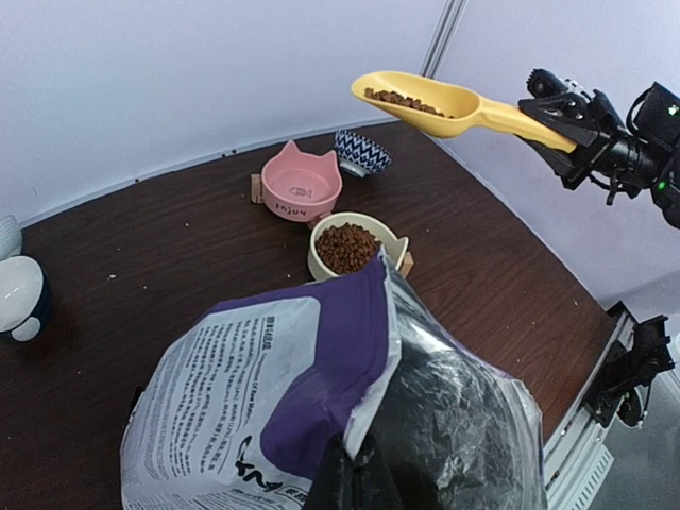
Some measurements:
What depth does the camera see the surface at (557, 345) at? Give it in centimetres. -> ~52.4 centimetres
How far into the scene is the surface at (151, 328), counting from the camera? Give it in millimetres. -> ~391 millimetres
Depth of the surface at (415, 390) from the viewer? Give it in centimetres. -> ~12.5 centimetres
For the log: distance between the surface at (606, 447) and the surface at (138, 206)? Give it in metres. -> ~0.844 metres
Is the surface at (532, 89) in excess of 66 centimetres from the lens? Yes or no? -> No
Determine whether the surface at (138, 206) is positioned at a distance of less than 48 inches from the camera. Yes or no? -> Yes
